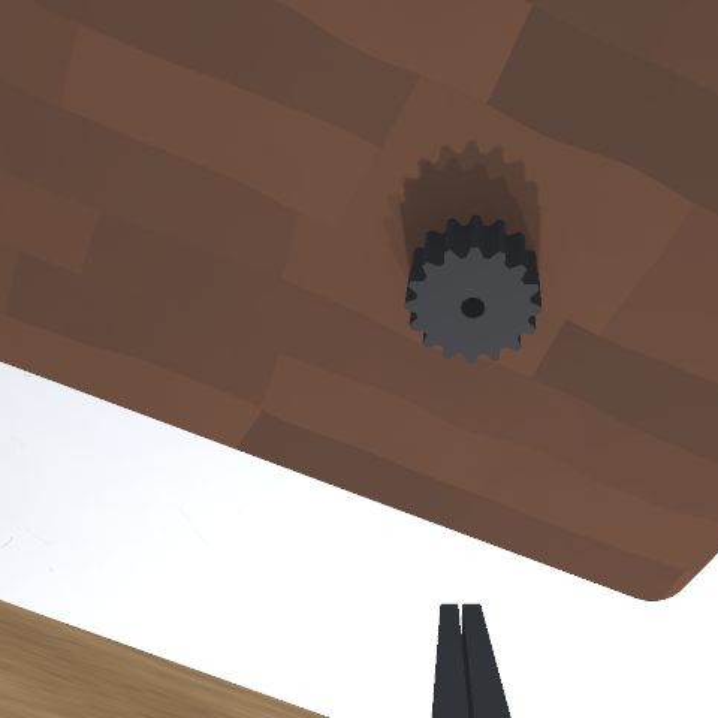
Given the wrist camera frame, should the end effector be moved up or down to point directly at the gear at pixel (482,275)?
Up.
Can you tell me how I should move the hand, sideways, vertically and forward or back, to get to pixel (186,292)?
Left by 9.2 cm; up by 3.5 cm; forward by 15.2 cm.
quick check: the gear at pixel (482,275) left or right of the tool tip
Right.
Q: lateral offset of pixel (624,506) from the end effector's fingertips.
Right by 7.6 cm.
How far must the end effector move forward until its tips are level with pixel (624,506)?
16.8 cm.
